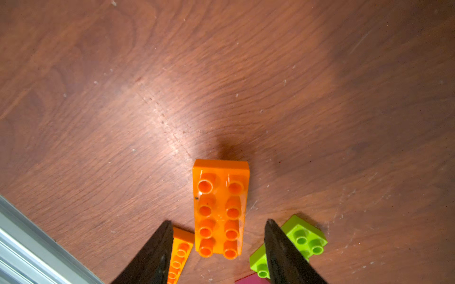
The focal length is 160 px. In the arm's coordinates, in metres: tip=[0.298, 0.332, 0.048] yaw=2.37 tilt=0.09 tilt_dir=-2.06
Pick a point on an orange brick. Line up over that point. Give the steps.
Orange brick: pixel (220, 196)
Where the gripper would land: (221, 226)
Offset right in the picture ≈ 0.000 m
Offset up in the picture ≈ 0.019 m
Picture right, in the arm's axes = (cos(yaw), sin(yaw)) = (cos(2.37), sin(2.37)) = (-0.717, 0.697)
Picture up, in the arm's axes = (-sin(yaw), cos(yaw)) = (-0.697, -0.717)
Move = offset right · picture right + offset up · picture up = 0.000 · (-0.717, 0.697) + 0.019 · (-0.697, -0.717) = (-0.013, -0.014) m
New position = tip + move = (0.298, 0.332) + (-0.013, -0.014) = (0.285, 0.318) m
Distance to move = √((-0.013)² + (-0.014)²) = 0.019 m
Lined up to begin with (within 0.02 m)? 0.019 < 0.02, so yes
